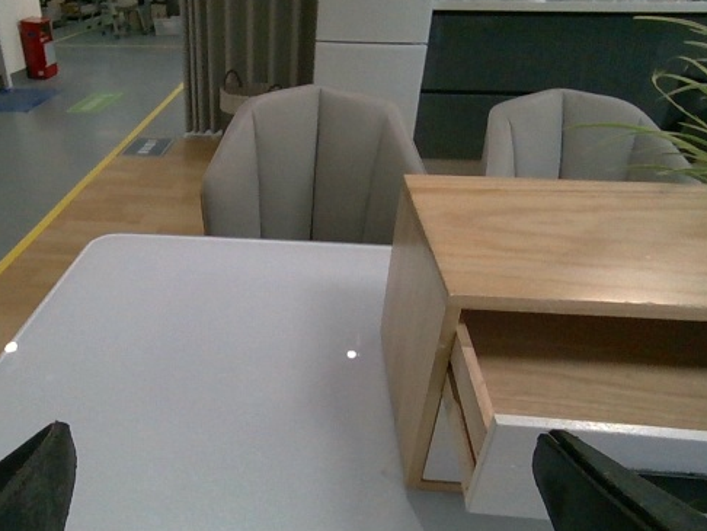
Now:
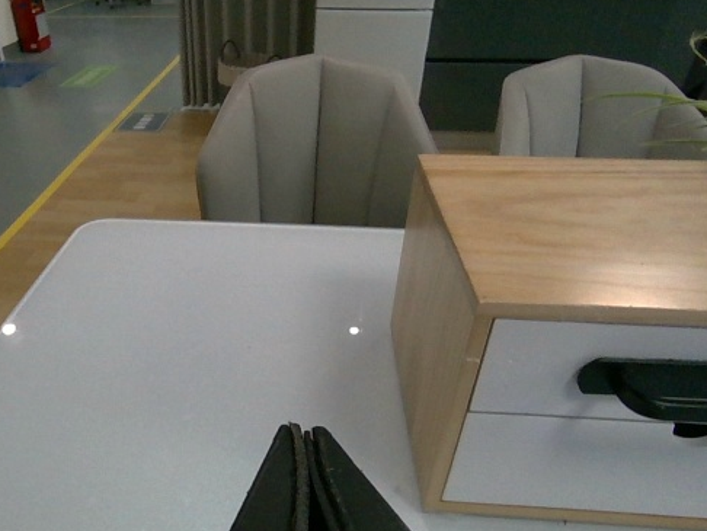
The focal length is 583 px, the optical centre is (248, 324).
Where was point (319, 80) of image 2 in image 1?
[317, 109]
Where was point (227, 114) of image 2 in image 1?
[230, 139]
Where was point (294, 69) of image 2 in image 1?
[294, 98]
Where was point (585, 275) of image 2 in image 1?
[542, 275]
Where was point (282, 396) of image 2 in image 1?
[281, 392]
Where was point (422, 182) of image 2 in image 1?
[406, 198]
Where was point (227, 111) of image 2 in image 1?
[230, 136]
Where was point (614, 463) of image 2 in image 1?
hidden
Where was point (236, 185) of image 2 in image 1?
[238, 204]
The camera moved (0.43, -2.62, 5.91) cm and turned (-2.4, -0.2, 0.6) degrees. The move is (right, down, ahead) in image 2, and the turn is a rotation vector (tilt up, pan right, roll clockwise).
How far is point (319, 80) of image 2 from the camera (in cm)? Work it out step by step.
Match in image 1: (317, 109)
Lens distortion: small
With the camera's turn undone = (317, 109) rotated by (2.4, 0.2, -0.6) degrees = (318, 80)
Shift in x = 318 − 319 = -1 px, too small to triangulate
Depth ≈ 106.4 cm
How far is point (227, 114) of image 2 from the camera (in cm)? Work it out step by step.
Match in image 1: (230, 139)
Lens distortion: small
With the camera's turn undone = (230, 139) rotated by (2.4, 0.2, -0.6) degrees = (230, 112)
Shift in x = 230 − 227 = 3 px, too small to triangulate
Depth ≈ 102.3 cm
